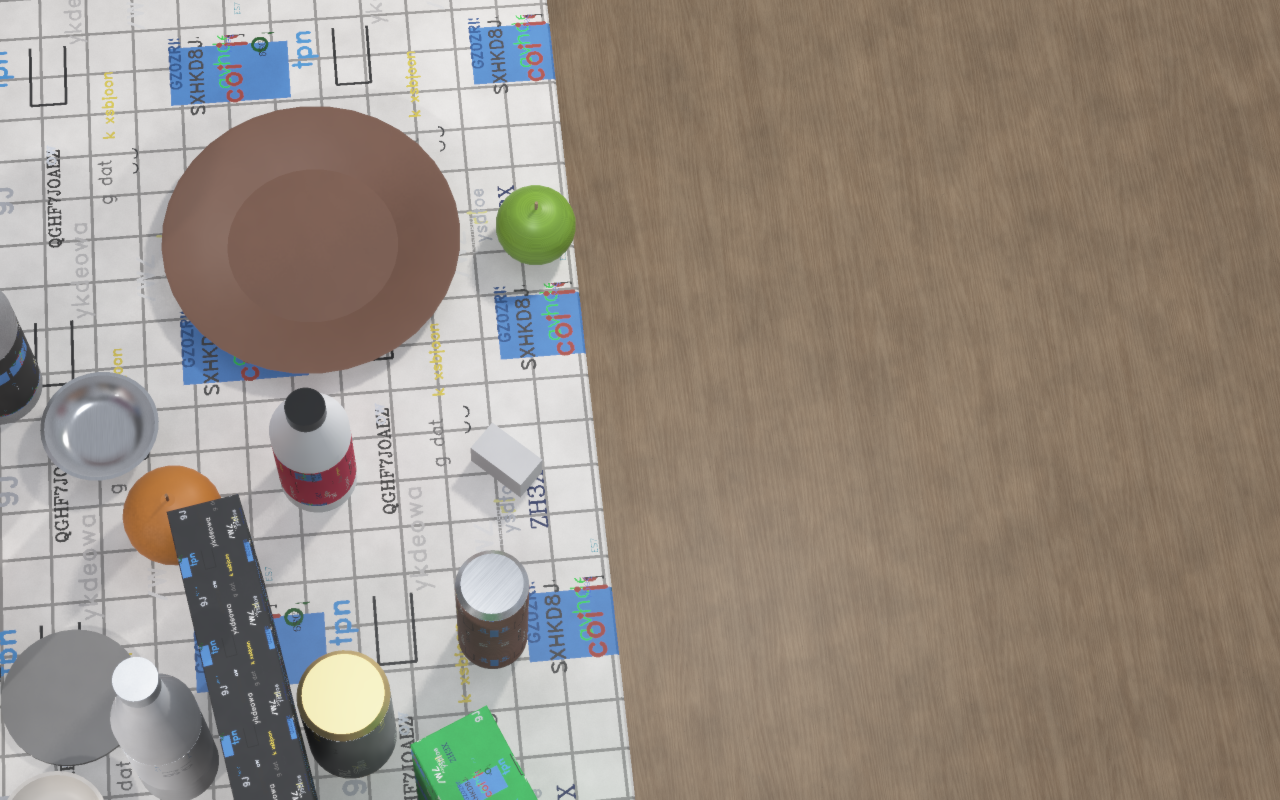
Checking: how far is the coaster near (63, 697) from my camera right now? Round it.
Close to 1.8 meters.
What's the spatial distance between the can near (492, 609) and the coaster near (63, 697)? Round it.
They're about 0.3 meters apart.
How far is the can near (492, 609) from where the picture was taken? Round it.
Maybe 1.7 meters.
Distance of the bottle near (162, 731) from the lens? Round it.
It's 1.6 meters away.
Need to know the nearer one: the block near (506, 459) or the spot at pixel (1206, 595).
The block near (506, 459), I think.
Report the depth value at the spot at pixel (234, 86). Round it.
Approximately 2.0 meters.
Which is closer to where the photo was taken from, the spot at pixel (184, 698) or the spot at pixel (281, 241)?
Closer: the spot at pixel (184, 698)
